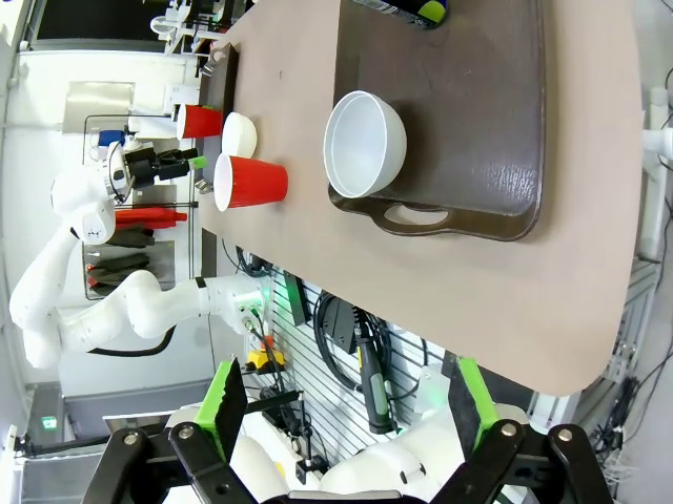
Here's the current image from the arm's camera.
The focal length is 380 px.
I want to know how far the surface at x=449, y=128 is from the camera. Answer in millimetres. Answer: ~345 mm.
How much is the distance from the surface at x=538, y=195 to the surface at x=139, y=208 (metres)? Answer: ~4.014 m.
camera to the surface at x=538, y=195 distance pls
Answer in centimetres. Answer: ~25.7 cm.
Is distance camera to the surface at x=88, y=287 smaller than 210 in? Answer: Yep.
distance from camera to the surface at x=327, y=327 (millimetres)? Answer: ~808 mm.
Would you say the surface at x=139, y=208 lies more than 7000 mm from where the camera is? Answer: Nope.
